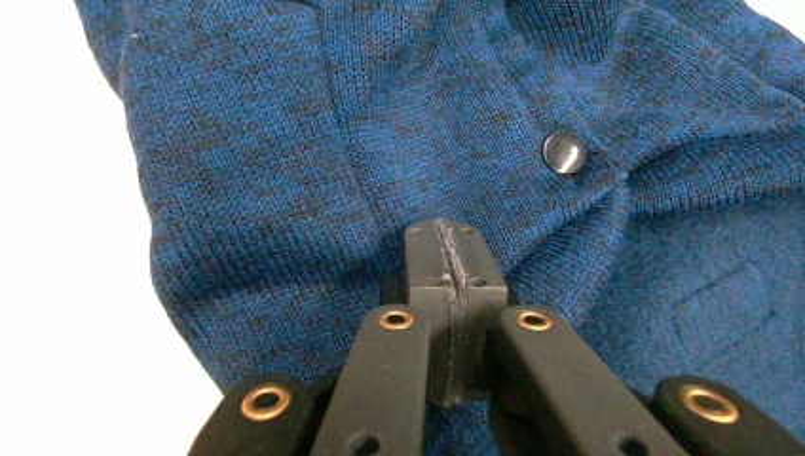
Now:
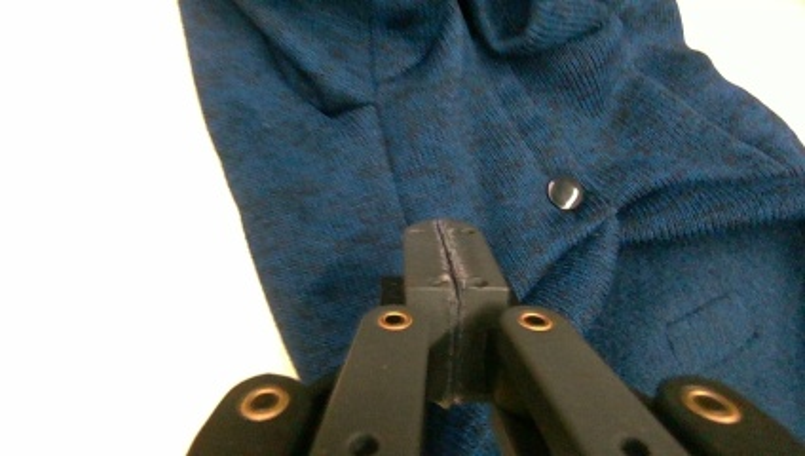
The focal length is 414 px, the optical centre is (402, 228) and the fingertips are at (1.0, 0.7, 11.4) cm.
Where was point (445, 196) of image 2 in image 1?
[405, 149]
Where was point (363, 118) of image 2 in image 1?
[296, 24]
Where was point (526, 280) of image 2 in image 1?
[508, 257]
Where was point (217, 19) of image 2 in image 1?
out of view
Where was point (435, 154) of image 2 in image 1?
[395, 93]
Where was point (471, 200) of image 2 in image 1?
[440, 155]
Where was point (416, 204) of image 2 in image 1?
[369, 158]
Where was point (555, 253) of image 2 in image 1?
[547, 227]
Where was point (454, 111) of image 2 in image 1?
[427, 41]
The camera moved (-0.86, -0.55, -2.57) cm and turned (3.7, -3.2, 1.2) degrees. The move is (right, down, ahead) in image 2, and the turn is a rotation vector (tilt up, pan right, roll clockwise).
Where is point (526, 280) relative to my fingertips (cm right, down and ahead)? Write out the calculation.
In image 1: (508, 257)
Lens distortion: small
Without the rotation = (508, 257) rotated by (-3.7, 3.2, -1.2) degrees = (535, 282)
Shift in x = 535 - 526 = 9 px, too small to triangulate
Estimated depth ≈ 11.7 cm
Right of the camera = (x - centre x) · depth / focal length = (526 - 402) · 11.7 / 414 = 3.5 cm
Down from the camera = (y - centre y) · depth / focal length = (280 - 228) · 11.7 / 414 = 1.5 cm
From the fingertips = (right, down, depth) - fingertips = (3.5, 1.5, 11.7) - (1.0, 0.7, 11.4) = (2.5, 0.8, 0.3) cm
Between the fingers? maybe
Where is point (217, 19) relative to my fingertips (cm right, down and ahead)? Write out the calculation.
In image 1: out of view, so can't triangulate
Estimated depth ≈ 16.3 cm
Right of the camera = (x - centre x) · depth / focal length = (217 - 402) · 16.3 / 414 = -7.3 cm
Down from the camera = (y - centre y) · depth / focal length = (19 - 228) · 16.3 / 414 = -8.2 cm
From the fingertips = (right, down, depth) - fingertips = (-7.3, -8.2, 16.3) - (1.0, 0.7, 11.4) = (-8.3, -8.9, 4.9) cm
Between the fingers? no
